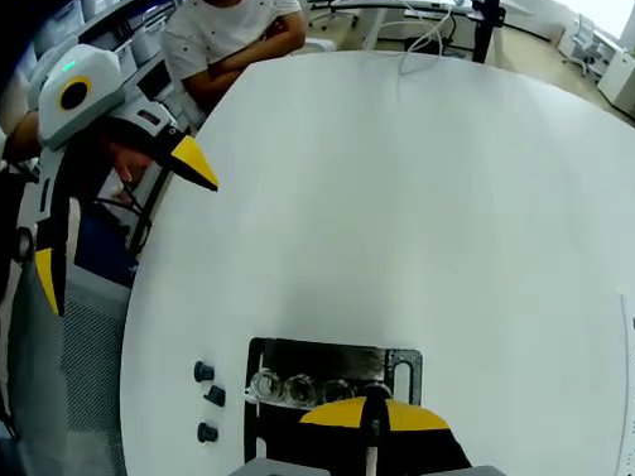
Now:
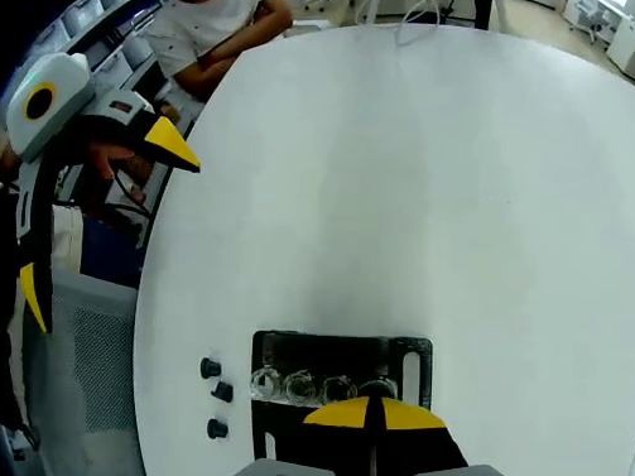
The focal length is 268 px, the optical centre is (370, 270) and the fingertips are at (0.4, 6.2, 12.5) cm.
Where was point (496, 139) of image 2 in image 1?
[485, 168]
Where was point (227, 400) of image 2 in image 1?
[220, 404]
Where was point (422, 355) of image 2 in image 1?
[412, 366]
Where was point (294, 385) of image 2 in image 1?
[294, 388]
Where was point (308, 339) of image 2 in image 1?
[305, 345]
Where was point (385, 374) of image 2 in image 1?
[381, 379]
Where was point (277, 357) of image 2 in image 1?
[275, 362]
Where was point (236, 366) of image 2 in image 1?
[230, 371]
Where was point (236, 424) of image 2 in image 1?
[227, 428]
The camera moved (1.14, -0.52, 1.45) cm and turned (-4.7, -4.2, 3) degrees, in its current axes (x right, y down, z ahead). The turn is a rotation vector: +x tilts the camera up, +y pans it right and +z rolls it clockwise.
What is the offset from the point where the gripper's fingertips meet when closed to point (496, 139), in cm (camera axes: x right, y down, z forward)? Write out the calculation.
In image 1: (485, 168)
Lens distortion: too large to triangulate
Depth by eye ≈ 22.8 cm
Right of the camera ≈ 12.9 cm
Down from the camera ≈ -13.4 cm
Offset = (right, down, depth) - fingertips = (12.9, -13.4, 22.8) - (0.4, 6.2, 12.5) = (12.5, -19.6, 10.3) cm
Between the fingers? no
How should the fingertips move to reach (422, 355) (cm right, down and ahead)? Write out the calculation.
In image 1: (412, 366)
Lens distortion: too large to triangulate
Depth by eye ≈ 17.2 cm
Right of the camera ≈ 3.5 cm
Down from the camera ≈ 5.7 cm
Offset = (right, down, depth) - fingertips = (3.5, 5.7, 17.2) - (0.4, 6.2, 12.5) = (3.1, -0.5, 4.7) cm
Between the fingers? no
